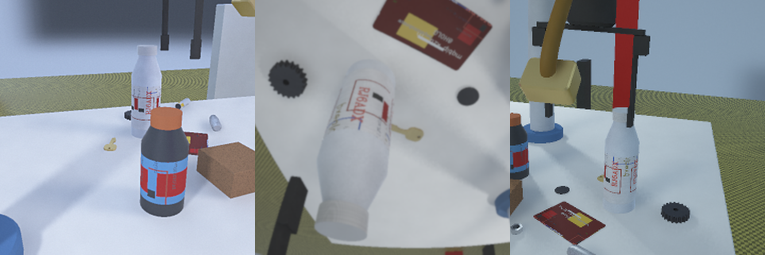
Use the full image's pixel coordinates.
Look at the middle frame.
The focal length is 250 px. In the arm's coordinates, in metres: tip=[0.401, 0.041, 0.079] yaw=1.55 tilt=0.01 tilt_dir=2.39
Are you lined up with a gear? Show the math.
Gear: pixel (287, 78)
Where the gripper would land: (410, 48)
Gap right in the picture ~ -0.116 m
Gap up in the picture ~ -0.025 m
Picture right, in the arm's axes = (cos(yaw), sin(yaw)) = (cos(1.55), sin(1.55)) = (0.021, 1.000)
Picture up, in the arm's axes = (-sin(yaw), cos(yaw)) = (-1.000, 0.021)
Move = gap right * picture right + gap up * picture up = -0.116 * (0.021, 1.000) + (-0.025) * (-1.000, 0.021) = (0.023, -0.117) m
Goal = tip + move = (0.401, 0.041) + (0.023, -0.117) = (0.424, -0.076) m
Distance to move = sqrt(0.023**2 + (-0.117)**2) = 0.119 m
Lined up (within 0.02 m)? 0.119 >= 0.02, so no
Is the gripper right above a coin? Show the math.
Coin: pixel (468, 96)
Where the gripper would land: (410, 48)
Gap right in the picture ~ 0.057 m
Gap up in the picture ~ -0.049 m
Picture right, in the arm's axes = (cos(yaw), sin(yaw)) = (cos(1.55), sin(1.55)) = (0.021, 1.000)
Picture up, in the arm's axes = (-sin(yaw), cos(yaw)) = (-1.000, 0.021)
Move = gap right * picture right + gap up * picture up = 0.057 * (0.021, 1.000) + (-0.049) * (-1.000, 0.021) = (0.050, 0.056) m
Goal = tip + move = (0.401, 0.041) + (0.050, 0.056) = (0.451, 0.097) m
Distance to move = sqrt(0.050**2 + 0.056**2) = 0.075 m
Lined up (within 0.02 m)? 0.075 >= 0.02, so no
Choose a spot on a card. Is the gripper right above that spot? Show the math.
Card: pixel (431, 22)
Where the gripper would land: (410, 48)
Gap right in the picture ~ 0.015 m
Gap up in the picture ~ 0.025 m
Picture right, in the arm's axes = (cos(yaw), sin(yaw)) = (cos(1.55), sin(1.55)) = (0.021, 1.000)
Picture up, in the arm's axes = (-sin(yaw), cos(yaw)) = (-1.000, 0.021)
Move = gap right * picture right + gap up * picture up = 0.015 * (0.021, 1.000) + 0.025 * (-1.000, 0.021) = (-0.025, 0.016) m
Goal = tip + move = (0.401, 0.041) + (-0.025, 0.016) = (0.376, 0.057) m
Distance to move = sqrt((-0.025)**2 + 0.016**2) = 0.030 m
Lined up (within 0.02 m)? 0.030 >= 0.02, so no
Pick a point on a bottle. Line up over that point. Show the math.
Bottle: pixel (355, 151)
Where the gripper would land: (410, 48)
Gap right in the picture ~ -0.031 m
Gap up in the picture ~ -0.013 m
Picture right, in the arm's axes = (cos(yaw), sin(yaw)) = (cos(1.55), sin(1.55)) = (0.021, 1.000)
Picture up, in the arm's axes = (-sin(yaw), cos(yaw)) = (-1.000, 0.021)
Move = gap right * picture right + gap up * picture up = -0.031 * (0.021, 1.000) + (-0.013) * (-1.000, 0.021) = (0.012, -0.031) m
Goal = tip + move = (0.401, 0.041) + (0.012, -0.031) = (0.413, 0.010) m
Distance to move = sqrt(0.012**2 + (-0.031)**2) = 0.033 m
Lined up to begin with (within 0.02 m)? 0.033 >= 0.02, so no
